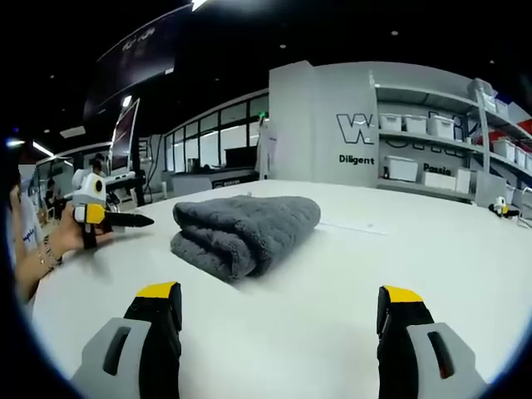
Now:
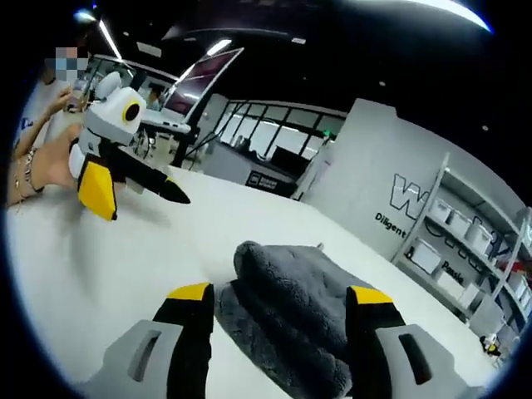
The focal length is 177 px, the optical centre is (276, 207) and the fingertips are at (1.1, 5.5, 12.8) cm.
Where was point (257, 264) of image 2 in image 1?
[184, 211]
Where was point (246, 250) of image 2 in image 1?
[175, 208]
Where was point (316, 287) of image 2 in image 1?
[230, 208]
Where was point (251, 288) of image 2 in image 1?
[188, 225]
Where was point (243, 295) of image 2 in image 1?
[185, 233]
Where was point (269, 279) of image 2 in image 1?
[191, 214]
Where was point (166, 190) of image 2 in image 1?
[138, 221]
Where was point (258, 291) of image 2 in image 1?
[192, 224]
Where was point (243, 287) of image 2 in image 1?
[184, 228]
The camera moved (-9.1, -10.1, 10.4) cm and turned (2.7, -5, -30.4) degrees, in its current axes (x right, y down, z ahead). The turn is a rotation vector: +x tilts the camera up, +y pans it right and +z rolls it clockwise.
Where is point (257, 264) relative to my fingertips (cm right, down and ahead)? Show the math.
Match in image 1: (184, 211)
Lens distortion: too large to triangulate
Depth by eye ≈ 15.3 cm
Right of the camera ≈ -1.6 cm
Down from the camera ≈ 5.1 cm
From the fingertips = (right, down, depth) − fingertips = (-1.6, 5.1, 15.3) − (1.1, 5.5, 12.8) = (-2.7, -0.4, 2.5) cm
Between the fingers? no
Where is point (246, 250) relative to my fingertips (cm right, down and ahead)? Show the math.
Match in image 1: (175, 208)
Lens distortion: too large to triangulate
Depth by eye ≈ 16.2 cm
Right of the camera ≈ -2.8 cm
Down from the camera ≈ 4.1 cm
From the fingertips = (right, down, depth) − fingertips = (-2.8, 4.1, 16.2) − (1.1, 5.5, 12.8) = (-3.9, -1.4, 3.4) cm
Between the fingers? no
